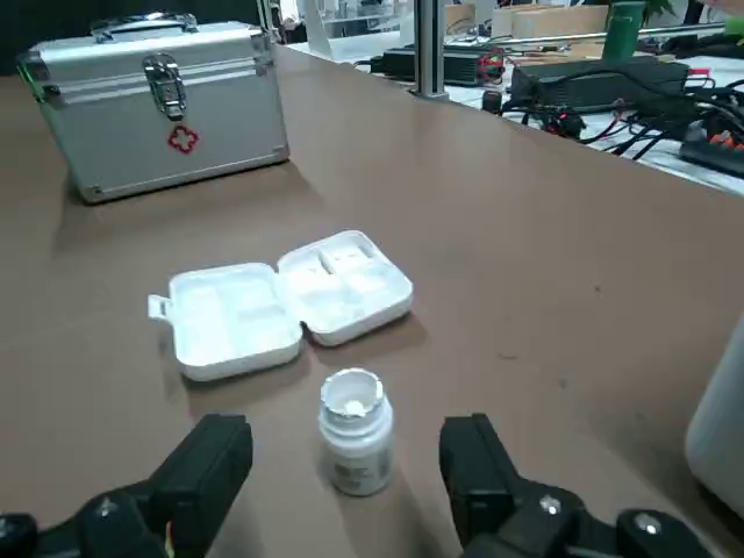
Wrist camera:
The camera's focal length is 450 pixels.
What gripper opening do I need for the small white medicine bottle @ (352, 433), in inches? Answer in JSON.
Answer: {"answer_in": 1.2}
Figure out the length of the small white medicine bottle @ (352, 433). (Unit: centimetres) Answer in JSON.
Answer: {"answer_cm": 6.0}
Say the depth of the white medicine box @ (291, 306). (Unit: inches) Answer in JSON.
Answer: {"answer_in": 12.2}
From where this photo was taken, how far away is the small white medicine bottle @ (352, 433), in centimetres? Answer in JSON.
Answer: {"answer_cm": 18.6}
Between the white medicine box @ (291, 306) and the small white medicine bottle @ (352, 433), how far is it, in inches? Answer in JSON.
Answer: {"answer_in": 5.6}
